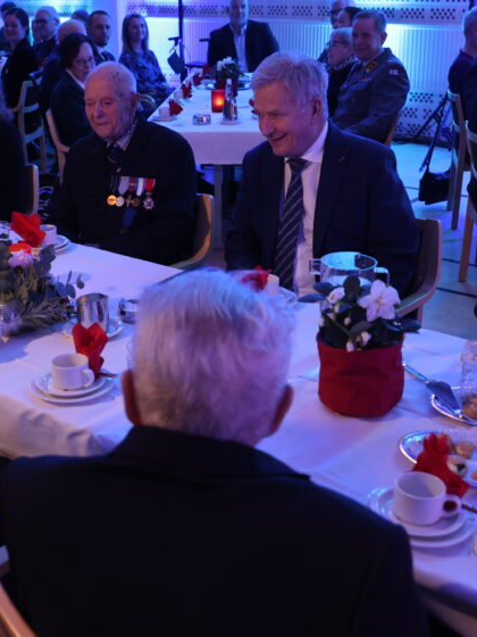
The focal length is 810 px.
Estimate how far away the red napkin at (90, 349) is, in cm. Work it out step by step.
Opposite edges: (96, 322), (96, 377)
True size ≈ 13.0 cm
Apparent size = 377 - 322 = 55 px
Depth = focal length * true size / apparent size = 810 * 13.0 / 55 = 191.5 cm
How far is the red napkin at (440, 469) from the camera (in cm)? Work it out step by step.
Opposite edges: (418, 454), (468, 489)
True size ≈ 10.6 cm
Apparent size = sqrt((468 - 418)^2 + (489 - 454)^2) = 61 px
Depth = focal length * true size / apparent size = 810 * 10.6 / 61 = 140.8 cm
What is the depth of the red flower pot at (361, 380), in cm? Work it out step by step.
Opposite edges: (318, 379), (404, 379)
True size ≈ 17.8 cm
Apparent size = 404 - 318 = 86 px
Depth = focal length * true size / apparent size = 810 * 17.8 / 86 = 167.7 cm
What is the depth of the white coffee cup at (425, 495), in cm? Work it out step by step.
Opposite edges: (393, 498), (459, 498)
True size ≈ 10.9 cm
Apparent size = 459 - 393 = 66 px
Depth = focal length * true size / apparent size = 810 * 10.9 / 66 = 133.8 cm
